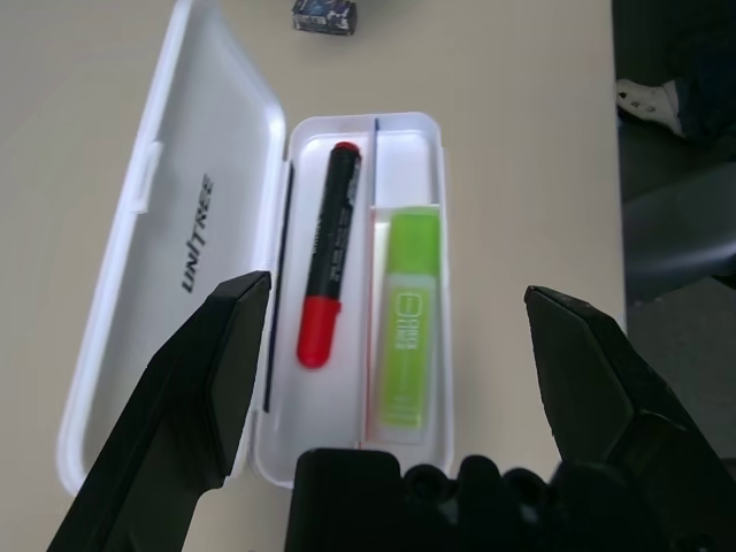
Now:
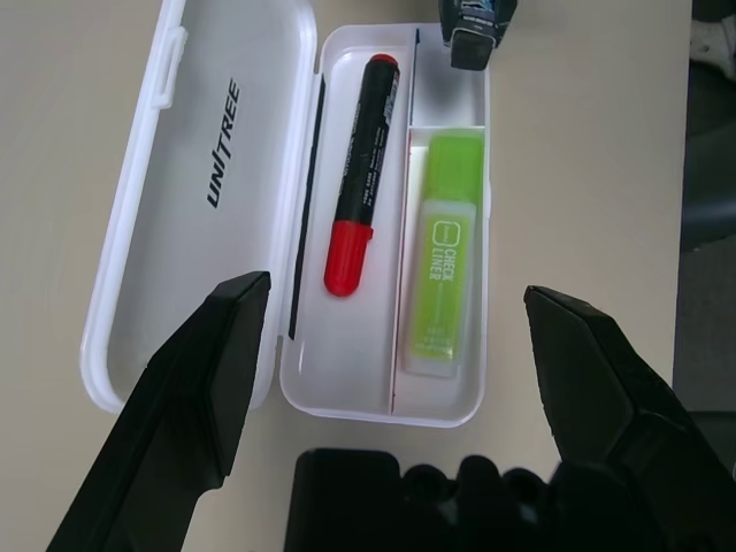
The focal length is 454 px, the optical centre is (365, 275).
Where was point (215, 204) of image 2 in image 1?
[190, 289]
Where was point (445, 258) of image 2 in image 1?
[409, 328]
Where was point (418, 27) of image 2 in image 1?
[377, 116]
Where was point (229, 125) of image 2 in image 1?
[203, 216]
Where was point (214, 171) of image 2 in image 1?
[189, 260]
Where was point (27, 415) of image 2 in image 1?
out of view
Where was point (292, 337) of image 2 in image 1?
[267, 410]
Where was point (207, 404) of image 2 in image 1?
on the gripper
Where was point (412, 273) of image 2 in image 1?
[379, 343]
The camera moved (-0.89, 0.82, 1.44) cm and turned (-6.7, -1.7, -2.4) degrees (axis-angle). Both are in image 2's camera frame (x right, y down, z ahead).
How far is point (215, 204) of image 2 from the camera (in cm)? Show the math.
In image 1: (190, 289)
Lens distortion: small
Corrected for the turn = (190, 289) rotated by (6.7, 1.7, 2.4) degrees = (205, 229)
Shift in y = 229 − 204 = 25 px
Pixels from centre = 229 − 275 = -46 px
Depth = (focal length × move down − pixels from centre × move ahead) ÷ shift = (454 × 0.82 − (-46) × 1.44) ÷ 25 = (372.28 − (-66.24)) ÷ 25 = 438.52 ÷ 25 = 17.5 cm
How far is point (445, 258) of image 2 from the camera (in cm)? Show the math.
In image 1: (409, 328)
Lens distortion: small
Corrected for the turn = (409, 328) rotated by (6.7, 1.7, 2.4) degrees = (421, 277)
Shift in x = 421 − 445 = -24 px
Pixels from centre = 421 − 365 = 56 px
Depth = (focal length × move right − pixels from centre × move ahead) ÷ shift = (454 × (-0.89) − 56 × 1.44) ÷ (-24) = (-404.06 − 80.64) ÷ (-24) = -484.7 ÷ (-24) = 20.2 cm
